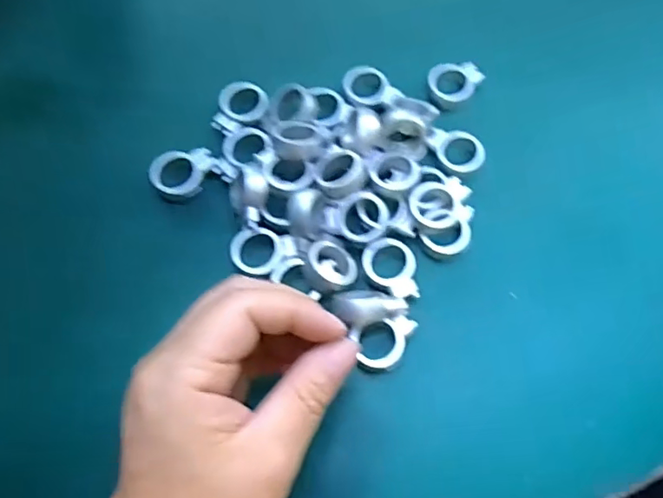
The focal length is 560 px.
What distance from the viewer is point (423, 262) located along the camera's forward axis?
0.295 m

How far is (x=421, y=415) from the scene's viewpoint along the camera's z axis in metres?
0.269

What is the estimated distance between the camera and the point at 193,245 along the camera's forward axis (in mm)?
329

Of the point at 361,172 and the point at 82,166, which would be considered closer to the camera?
the point at 361,172

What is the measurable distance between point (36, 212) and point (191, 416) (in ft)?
0.649

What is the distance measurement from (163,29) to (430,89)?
196mm

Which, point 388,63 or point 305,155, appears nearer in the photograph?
point 305,155

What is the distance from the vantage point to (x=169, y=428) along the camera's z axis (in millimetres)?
190

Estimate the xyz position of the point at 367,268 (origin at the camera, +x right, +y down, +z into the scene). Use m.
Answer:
(0.020, 0.010, 0.286)

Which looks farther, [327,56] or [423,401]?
[327,56]

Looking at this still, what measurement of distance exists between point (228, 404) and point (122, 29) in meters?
0.294

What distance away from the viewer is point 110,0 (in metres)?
0.397

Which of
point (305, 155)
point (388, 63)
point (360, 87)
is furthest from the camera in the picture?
point (388, 63)

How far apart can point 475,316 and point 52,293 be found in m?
0.231

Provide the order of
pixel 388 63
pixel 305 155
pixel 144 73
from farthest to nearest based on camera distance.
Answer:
pixel 388 63
pixel 144 73
pixel 305 155

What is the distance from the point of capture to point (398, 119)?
303 mm

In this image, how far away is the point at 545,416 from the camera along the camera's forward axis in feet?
0.869

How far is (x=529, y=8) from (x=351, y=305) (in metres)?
0.316

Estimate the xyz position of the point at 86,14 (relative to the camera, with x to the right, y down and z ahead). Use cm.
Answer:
(-15.5, -15.0, 38.9)

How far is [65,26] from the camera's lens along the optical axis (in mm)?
381

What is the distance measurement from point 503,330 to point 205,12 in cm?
30.9

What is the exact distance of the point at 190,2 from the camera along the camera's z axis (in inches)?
16.61

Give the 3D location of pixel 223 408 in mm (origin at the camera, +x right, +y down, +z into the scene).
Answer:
(-36, 56, 199)
